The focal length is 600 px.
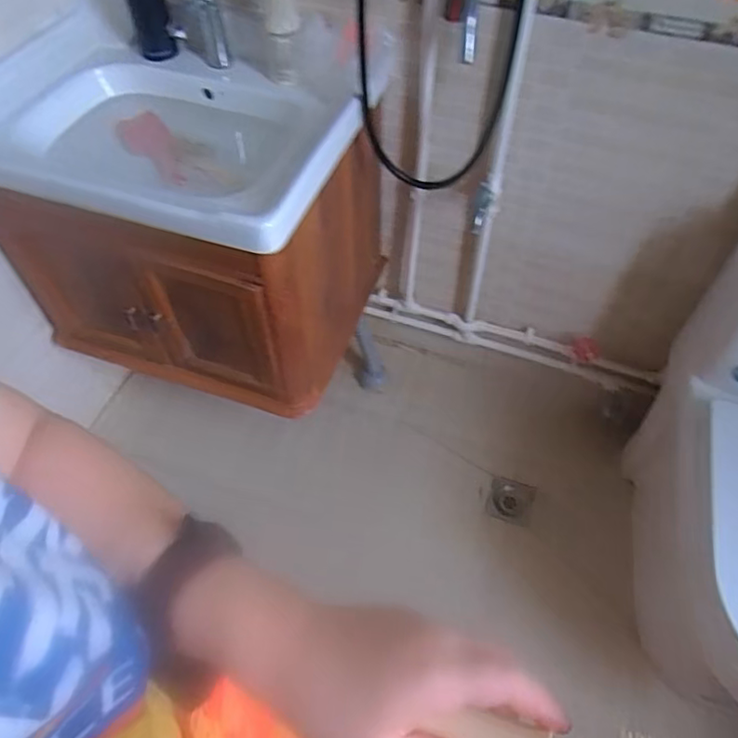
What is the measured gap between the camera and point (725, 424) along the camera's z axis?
1.043 meters

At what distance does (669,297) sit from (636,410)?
27.2 centimetres

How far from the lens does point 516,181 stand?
1.080 metres

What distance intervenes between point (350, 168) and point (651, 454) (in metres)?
0.917

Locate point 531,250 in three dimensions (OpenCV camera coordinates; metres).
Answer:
(0.333, -0.244, 1.191)

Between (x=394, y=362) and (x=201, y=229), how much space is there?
0.816m

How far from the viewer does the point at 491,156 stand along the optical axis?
1.033m

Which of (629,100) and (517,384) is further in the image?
(517,384)

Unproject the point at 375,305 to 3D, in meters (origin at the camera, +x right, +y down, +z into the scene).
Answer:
(0.017, -0.158, 1.444)

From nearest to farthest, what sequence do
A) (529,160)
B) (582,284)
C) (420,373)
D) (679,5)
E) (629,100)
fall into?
(679,5)
(629,100)
(529,160)
(582,284)
(420,373)

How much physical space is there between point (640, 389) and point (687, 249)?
0.361m

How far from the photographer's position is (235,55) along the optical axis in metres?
0.983

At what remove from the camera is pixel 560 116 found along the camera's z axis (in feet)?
3.131

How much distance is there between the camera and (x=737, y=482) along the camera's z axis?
3.481ft

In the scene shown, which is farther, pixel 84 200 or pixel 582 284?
pixel 582 284

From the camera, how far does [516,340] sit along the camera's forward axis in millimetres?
1378

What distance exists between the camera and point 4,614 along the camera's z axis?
232 millimetres

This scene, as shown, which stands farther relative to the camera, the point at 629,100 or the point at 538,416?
the point at 538,416

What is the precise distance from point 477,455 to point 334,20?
0.960m

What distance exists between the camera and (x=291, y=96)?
3.145 ft

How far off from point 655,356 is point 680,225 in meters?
0.327

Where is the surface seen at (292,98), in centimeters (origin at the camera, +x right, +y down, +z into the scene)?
(-12.6, -45.0, 95.9)

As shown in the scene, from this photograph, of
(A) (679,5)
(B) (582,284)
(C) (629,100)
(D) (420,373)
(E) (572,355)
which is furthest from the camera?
(D) (420,373)
